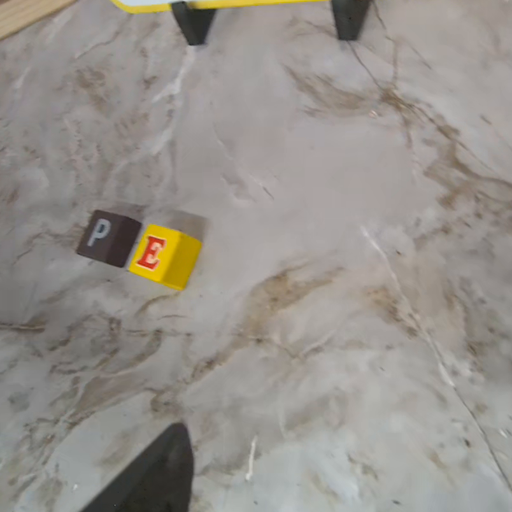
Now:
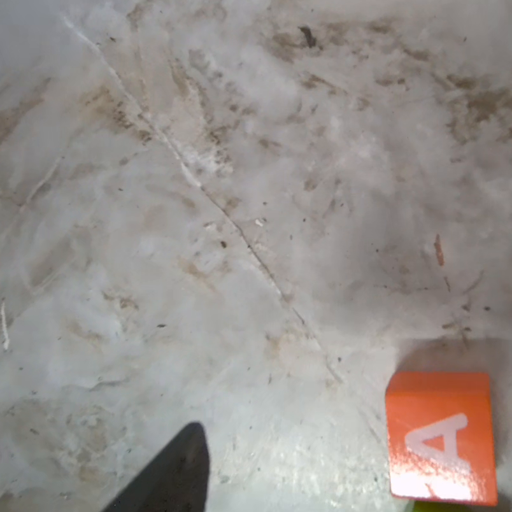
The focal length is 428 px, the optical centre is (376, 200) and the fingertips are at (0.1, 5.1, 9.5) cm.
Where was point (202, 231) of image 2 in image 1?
[449, 425]
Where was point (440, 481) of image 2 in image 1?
out of view
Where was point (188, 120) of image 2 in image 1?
[450, 329]
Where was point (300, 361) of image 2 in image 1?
out of view
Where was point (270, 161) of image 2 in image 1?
out of view
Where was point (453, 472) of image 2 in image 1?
out of view
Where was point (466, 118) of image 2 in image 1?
out of view
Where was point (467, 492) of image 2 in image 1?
out of view
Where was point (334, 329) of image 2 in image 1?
out of view
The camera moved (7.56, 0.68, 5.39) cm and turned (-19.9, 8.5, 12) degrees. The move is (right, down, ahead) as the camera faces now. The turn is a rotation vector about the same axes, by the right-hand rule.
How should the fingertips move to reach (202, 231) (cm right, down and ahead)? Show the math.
Same point in image 1: (449, 425)
Lens distortion: small
Without the rotation = (449, 425) rotated by (19.9, -8.5, -12) degrees = (406, 246)
Shift in x = 406 - 202 = 204 px
Pixels from centre = 406 - 376 = 30 px
Depth = (focal length × move right - pixels from centre × move ahead) / shift = (428 × 7.56 - 30 × 5.39) / 204 = (3235.68 - 161.7) / 204 = 3073.98 / 204 = 15.1 cm
Right of the camera = (x - centre x) × depth / focal length = (202 - 376) × 15.1 / 428 = -6.1 cm
Down from the camera = (y - centre y) × depth / focal length = (231 - 200) × 15.1 / 428 = 1.1 cm
Offset = (right, down, depth) - fingertips = (-6.1, 1.1, 15.1) - (0.1, 5.1, 9.5) = (-6.2, -4.0, 5.6) cm
Between the fingers? no
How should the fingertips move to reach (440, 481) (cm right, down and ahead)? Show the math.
Same point in image 1: out of view, so can't triangulate
Depth ≈ 12.0 cm
Right of the camera ≈ 1.8 cm
Down from the camera ≈ 7.4 cm
Offset = (right, down, depth) - fingertips = (1.8, 7.4, 12.0) - (0.1, 5.1, 9.5) = (1.7, 2.3, 2.5) cm
Between the fingers? no
